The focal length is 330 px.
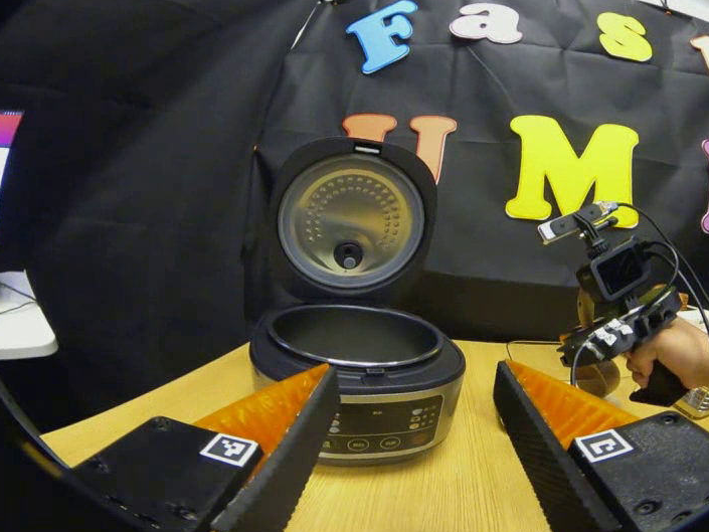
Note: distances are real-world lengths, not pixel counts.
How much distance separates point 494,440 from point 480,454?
35 mm

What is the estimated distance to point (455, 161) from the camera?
27.81 inches

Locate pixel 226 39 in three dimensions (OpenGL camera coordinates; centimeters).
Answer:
(-46.0, 76.5, -70.3)

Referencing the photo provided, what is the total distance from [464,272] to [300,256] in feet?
1.42

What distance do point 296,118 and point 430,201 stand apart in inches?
26.16

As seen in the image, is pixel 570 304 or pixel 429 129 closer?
pixel 570 304

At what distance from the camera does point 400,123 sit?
0.76 m

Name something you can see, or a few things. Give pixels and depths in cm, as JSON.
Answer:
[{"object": "control panel", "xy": [382, 431], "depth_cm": 23.2}]

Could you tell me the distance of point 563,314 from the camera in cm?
63.9

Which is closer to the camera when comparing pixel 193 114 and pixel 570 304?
pixel 570 304

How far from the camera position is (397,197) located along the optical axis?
396mm

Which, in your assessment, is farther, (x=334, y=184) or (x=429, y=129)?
(x=429, y=129)

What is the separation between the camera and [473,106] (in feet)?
2.23

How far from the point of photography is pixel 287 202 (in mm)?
373

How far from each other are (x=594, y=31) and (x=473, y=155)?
618mm

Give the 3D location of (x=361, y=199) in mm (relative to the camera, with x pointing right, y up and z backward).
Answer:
(8, 95, -397)

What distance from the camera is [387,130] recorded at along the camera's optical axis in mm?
769

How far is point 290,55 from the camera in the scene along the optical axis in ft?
2.83
